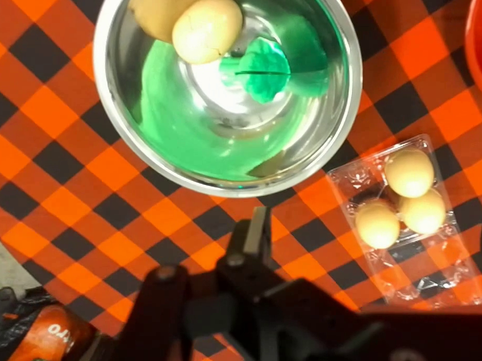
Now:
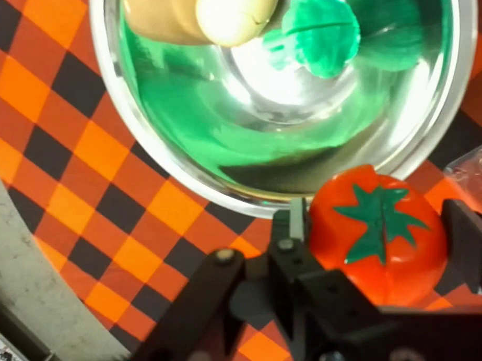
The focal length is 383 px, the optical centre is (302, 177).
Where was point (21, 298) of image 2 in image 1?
out of view
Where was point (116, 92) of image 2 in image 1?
[102, 84]
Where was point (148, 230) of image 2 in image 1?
[81, 181]
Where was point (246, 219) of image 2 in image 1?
[174, 184]
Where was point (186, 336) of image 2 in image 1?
on the gripper
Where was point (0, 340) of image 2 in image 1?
out of view
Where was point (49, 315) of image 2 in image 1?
out of view
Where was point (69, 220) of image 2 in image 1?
out of view
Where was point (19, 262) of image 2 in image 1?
out of view
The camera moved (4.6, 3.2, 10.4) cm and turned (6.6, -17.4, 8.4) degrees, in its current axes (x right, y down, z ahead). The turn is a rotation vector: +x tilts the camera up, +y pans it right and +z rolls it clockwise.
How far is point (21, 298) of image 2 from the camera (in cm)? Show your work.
Match in image 1: out of view, so can't triangulate
Estimated depth ≈ 162.7 cm
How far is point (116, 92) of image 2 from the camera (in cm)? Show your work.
Match in image 1: (102, 84)
Lens distortion: small
With the camera's turn undone = (102, 84) rotated by (-6.6, 17.4, -8.4) degrees = (228, 155)
Shift in x = 228 - 116 = 112 px
Pixels from centre = 228 - 302 = -74 px
Depth = (focal length * move right - pixels from centre * move ahead) / shift = (383 * 4.6 - (-74) * 10.4) / 112 = (1761.8 - (-769.6)) / 112 = 2531.4 / 112 = 22.6 cm
